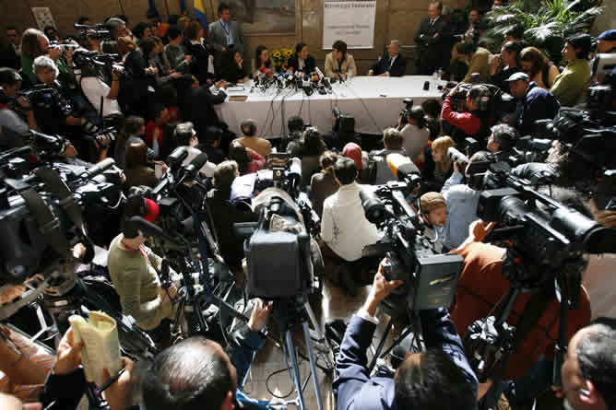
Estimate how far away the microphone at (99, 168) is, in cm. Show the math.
Edge pixels: (81, 177), (113, 160)
Physical size parallel to the image plane ≈ 16.4 cm
Apparent size = sqrt((113 - 81)^2 + (177 - 160)^2) = 36 px
Focal length ≈ 330 px
Distance = focal length * physical size / apparent size = 330 * 16.4 / 36 = 150.3 cm
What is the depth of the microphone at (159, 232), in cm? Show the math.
Edge pixels: (128, 219), (183, 246)
Physical size parallel to the image plane ≈ 24.9 cm
Apparent size = sqrt((183 - 128)^2 + (246 - 219)^2) = 61 px
Distance = focal length * physical size / apparent size = 330 * 24.9 / 61 = 134.7 cm
